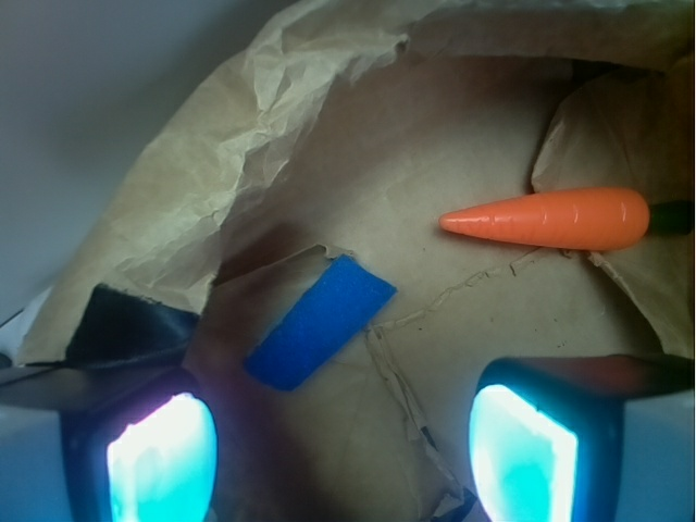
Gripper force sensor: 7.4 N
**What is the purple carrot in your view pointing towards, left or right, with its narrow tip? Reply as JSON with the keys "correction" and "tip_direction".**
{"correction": "The carrot is orange, not purple.", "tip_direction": "left"}

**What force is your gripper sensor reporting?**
7.4 N

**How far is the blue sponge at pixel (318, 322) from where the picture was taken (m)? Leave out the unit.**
0.156

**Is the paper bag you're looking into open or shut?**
The paper bag is open.

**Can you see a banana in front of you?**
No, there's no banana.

